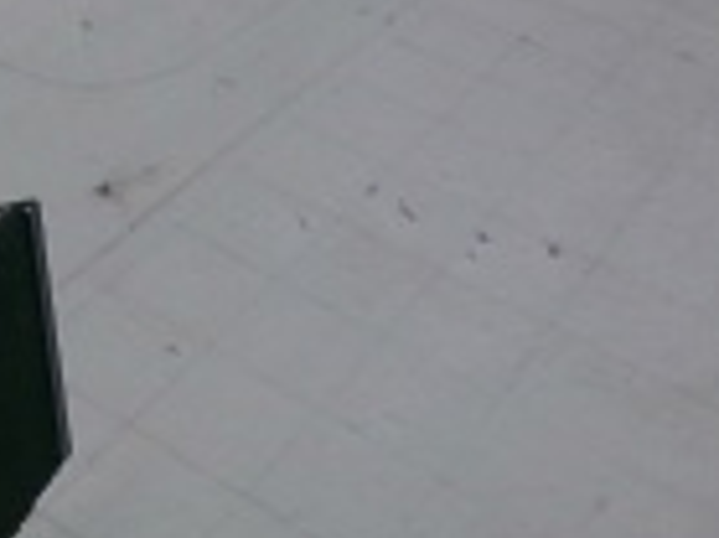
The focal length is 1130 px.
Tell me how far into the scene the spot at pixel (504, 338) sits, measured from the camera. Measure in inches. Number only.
8.1
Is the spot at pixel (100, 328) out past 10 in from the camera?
no
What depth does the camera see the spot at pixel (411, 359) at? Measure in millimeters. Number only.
203
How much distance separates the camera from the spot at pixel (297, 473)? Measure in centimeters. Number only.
18.6
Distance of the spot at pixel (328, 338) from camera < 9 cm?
no
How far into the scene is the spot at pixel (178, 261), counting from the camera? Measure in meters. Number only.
0.218
